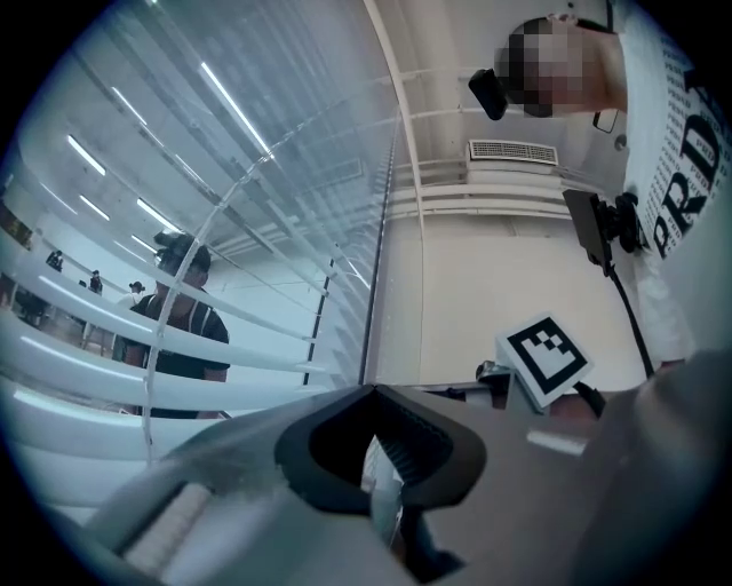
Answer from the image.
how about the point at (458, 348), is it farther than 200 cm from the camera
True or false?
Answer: False
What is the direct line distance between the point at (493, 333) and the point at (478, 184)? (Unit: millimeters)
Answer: Roughly 1468 mm.
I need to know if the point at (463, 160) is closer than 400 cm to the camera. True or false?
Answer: True
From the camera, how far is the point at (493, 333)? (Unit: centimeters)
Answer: The depth is 128.7 cm.
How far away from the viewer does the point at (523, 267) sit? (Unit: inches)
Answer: 55.4 in.
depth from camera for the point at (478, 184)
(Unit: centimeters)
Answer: About 141.1 cm from the camera.
